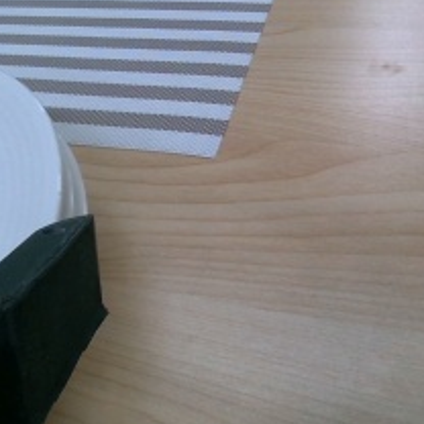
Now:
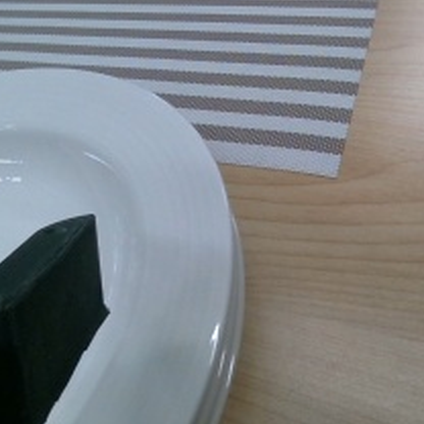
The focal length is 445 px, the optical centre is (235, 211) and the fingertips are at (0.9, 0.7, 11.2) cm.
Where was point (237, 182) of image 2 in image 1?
[119, 165]
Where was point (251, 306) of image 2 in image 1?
[118, 285]
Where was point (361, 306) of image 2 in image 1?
[224, 280]
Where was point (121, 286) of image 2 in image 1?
out of view
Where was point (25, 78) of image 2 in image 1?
out of view
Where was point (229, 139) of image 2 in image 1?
[110, 123]
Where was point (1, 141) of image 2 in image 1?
out of view
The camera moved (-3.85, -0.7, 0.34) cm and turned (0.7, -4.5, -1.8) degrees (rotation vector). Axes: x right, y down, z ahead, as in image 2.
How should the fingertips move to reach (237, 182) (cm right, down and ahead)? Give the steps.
Match in image 1: (119, 165)
Lens distortion: small
Without the rotation = (119, 165) rotated by (-0.7, 4.5, 1.8) degrees = (157, 168)
Shift in x = 157 - 237 = -80 px
Pixels from centre = 157 - 235 = -78 px
Depth = (focal length × move right - pixels from centre × move ahead) / shift = (445 × (-3.85) - (-78) × 0.34) / (-80) = (-1713.25 - (-26.52)) / (-80) = -1686.73 / (-80) = 21.1 cm
Right of the camera = (x - centre x) × depth / focal length = (237 - 235) × 21.1 / 445 = 0.1 cm
Down from the camera = (y - centre y) × depth / focal length = (182 - 211) × 21.1 / 445 = -1.4 cm
From the fingertips = (right, down, depth) - fingertips = (0.1, -1.4, 21.1) - (0.9, 0.7, 11.2) = (-0.8, -2.1, 9.9) cm
If I closed now, would that point be between the fingertips? no
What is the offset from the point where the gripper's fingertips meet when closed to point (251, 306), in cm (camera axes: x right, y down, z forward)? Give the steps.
Match in image 1: (118, 285)
Lens distortion: small
Without the rotation = (118, 285) rotated by (-0.7, 4.5, 1.8) degrees = (152, 286)
Shift in x = 152 - 251 = -99 px
Pixels from centre = 152 - 235 = -83 px
Depth = (focal length × move right - pixels from centre × move ahead) / shift = (445 × (-3.85) - (-83) × 0.34) / (-99) = (-1713.25 - (-28.22)) / (-99) = -1685.03 / (-99) = 17.0 cm
Right of the camera = (x - centre x) × depth / focal length = (251 - 235) × 17.0 / 445 = 0.6 cm
Down from the camera = (y - centre y) × depth / focal length = (306 - 211) × 17.0 / 445 = 3.6 cm
From the fingertips = (right, down, depth) - fingertips = (0.6, 3.6, 17.0) - (0.9, 0.7, 11.2) = (-0.3, 2.9, 5.8) cm
If I closed now, would that point be between the fingertips? no
